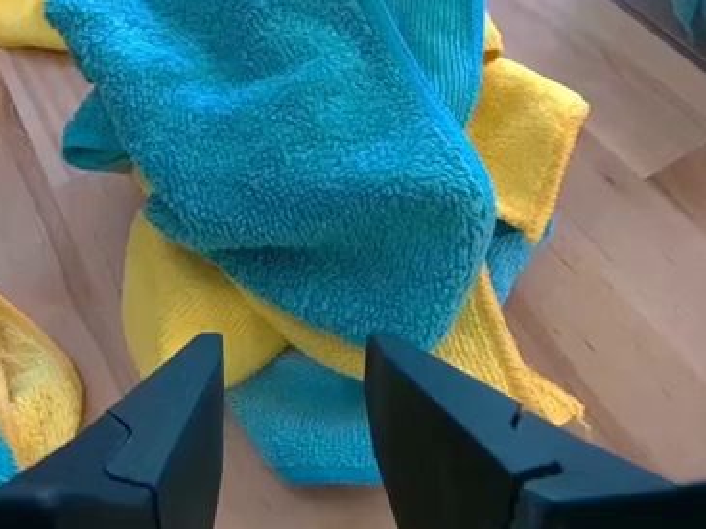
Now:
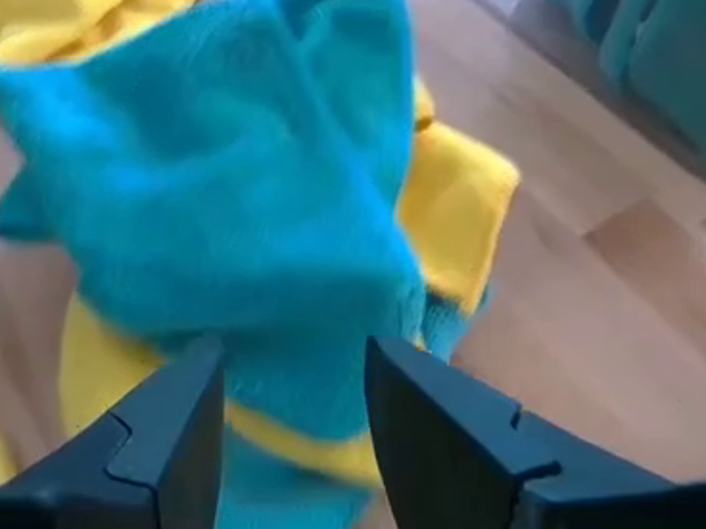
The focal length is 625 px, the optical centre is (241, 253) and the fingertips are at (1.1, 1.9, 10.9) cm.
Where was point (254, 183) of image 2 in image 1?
[324, 104]
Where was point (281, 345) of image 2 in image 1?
[346, 263]
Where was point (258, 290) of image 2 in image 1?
[327, 207]
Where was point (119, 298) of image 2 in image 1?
[188, 216]
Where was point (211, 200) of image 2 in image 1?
[281, 119]
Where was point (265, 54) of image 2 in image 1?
out of view
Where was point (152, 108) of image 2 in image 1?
[220, 32]
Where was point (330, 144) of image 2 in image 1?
[401, 66]
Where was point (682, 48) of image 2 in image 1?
out of view
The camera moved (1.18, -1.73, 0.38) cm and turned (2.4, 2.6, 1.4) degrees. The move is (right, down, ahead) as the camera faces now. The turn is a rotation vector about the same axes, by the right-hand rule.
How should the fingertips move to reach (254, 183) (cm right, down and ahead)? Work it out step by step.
Match in image 1: (324, 104)
Lens distortion: small
Corrected for the turn = (324, 104) rotated by (-2.4, -2.6, -1.4) degrees = (291, 130)
Shift in y = 130 − 183 = -53 px
Pixels from centre = 130 − 253 = -123 px
Depth = (focal length × move down − pixels from centre × move ahead) / shift = (625 × (-1.73) − (-123) × 0.38) / (-53) = (-1081.25 − (-46.74)) / (-53) = -1034.51 / (-53) = 19.5 cm
Right of the camera = (x − centre x) × depth / focal length = (254 − 241) × 19.5 / 625 = 0.4 cm
Down from the camera = (y − centre y) × depth / focal length = (183 − 253) × 19.5 / 625 = -2.2 cm
From the fingertips = (right, down, depth) − fingertips = (0.4, -2.2, 19.5) − (1.1, 1.9, 10.9) = (-0.7, -4.1, 8.6) cm
Between the fingers? no
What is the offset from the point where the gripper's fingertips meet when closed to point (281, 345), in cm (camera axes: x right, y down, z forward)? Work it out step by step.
Match in image 1: (346, 263)
Lens distortion: small
Corrected for the turn = (346, 263) rotated by (-2.4, -2.6, -1.4) degrees = (318, 287)
Shift in y = 287 − 345 = -58 px
Pixels from centre = 287 − 253 = 34 px
Depth = (focal length × move down − pixels from centre × move ahead) / shift = (625 × (-1.73) − 34 × 0.38) / (-58) = (-1081.25 − 12.92) / (-58) = -1094.17 / (-58) = 18.9 cm
Right of the camera = (x − centre x) × depth / focal length = (281 − 241) × 18.9 / 625 = 1.2 cm
Down from the camera = (y − centre y) × depth / focal length = (345 − 253) × 18.9 / 625 = 2.8 cm
From the fingertips = (right, down, depth) − fingertips = (1.2, 2.8, 18.9) − (1.1, 1.9, 10.9) = (0.1, 0.9, 8.0) cm
Between the fingers? no
